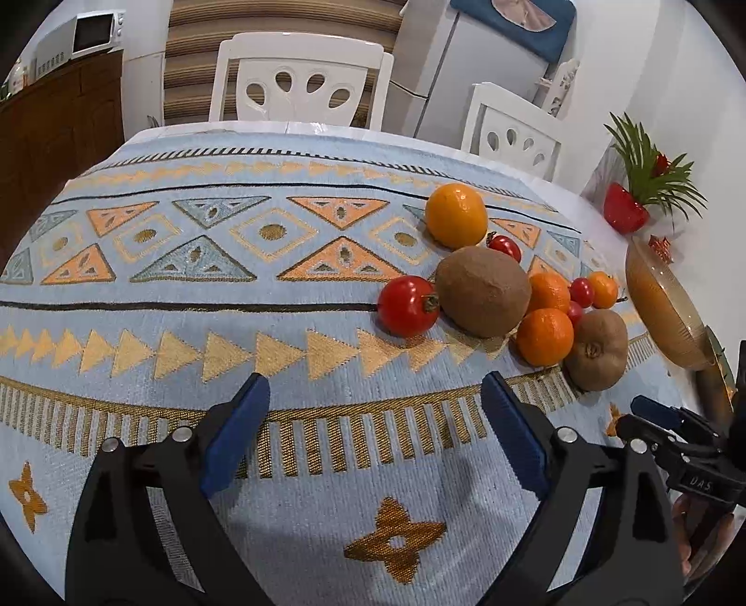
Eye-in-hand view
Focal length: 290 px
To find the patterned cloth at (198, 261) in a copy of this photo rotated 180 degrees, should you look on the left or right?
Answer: right
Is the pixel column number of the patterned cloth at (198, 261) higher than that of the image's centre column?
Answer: no
